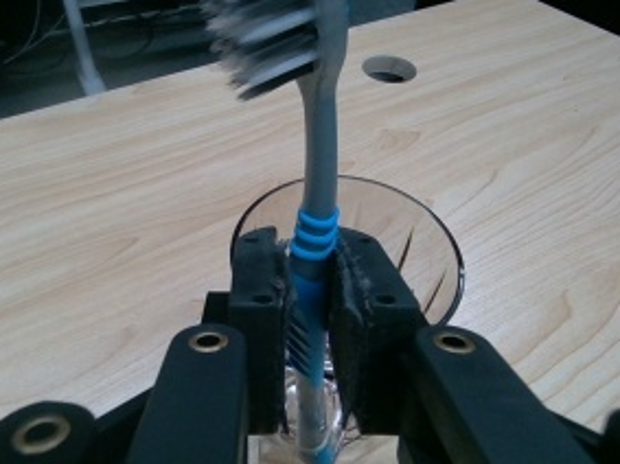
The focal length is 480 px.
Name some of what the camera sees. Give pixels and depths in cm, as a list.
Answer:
- grey-and-blue plastic toothbrush (318, 176): 9.1 cm

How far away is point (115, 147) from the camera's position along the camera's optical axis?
0.34 m

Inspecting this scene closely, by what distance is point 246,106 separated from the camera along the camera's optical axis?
39.2 centimetres

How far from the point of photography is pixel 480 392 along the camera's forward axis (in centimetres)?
6.3

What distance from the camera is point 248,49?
78mm

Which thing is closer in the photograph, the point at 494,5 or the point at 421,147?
the point at 421,147

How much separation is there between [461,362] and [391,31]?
48.9 cm

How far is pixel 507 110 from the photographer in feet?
1.37

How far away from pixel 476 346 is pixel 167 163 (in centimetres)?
30.0

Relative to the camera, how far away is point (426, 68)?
0.46 metres

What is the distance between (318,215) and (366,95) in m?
0.34

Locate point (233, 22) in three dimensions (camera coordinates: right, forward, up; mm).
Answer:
(-13, 76, 34)

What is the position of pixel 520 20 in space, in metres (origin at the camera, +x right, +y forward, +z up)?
(0.222, 0.538, 0.226)

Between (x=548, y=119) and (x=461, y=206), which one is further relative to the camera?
(x=548, y=119)

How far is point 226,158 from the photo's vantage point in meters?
0.34

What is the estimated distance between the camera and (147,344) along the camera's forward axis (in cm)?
23.8

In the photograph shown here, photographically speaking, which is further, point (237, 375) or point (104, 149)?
point (104, 149)
